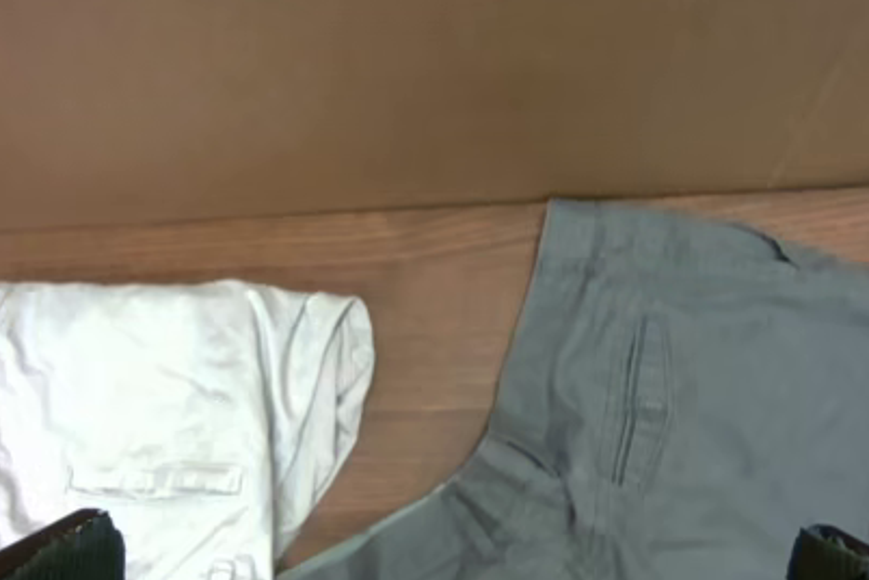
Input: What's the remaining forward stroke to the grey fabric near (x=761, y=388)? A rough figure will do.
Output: about 34 centimeters
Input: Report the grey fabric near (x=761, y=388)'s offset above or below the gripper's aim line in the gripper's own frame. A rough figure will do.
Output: 20 centimeters down
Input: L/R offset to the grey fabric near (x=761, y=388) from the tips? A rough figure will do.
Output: 21 centimeters to the right
